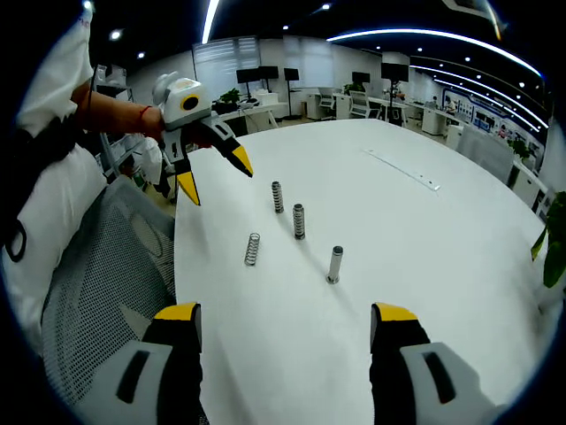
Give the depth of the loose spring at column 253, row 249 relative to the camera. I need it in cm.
26.4
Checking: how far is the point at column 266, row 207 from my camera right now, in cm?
35.3
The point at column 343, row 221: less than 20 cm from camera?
Nope
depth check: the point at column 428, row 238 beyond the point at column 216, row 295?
Yep
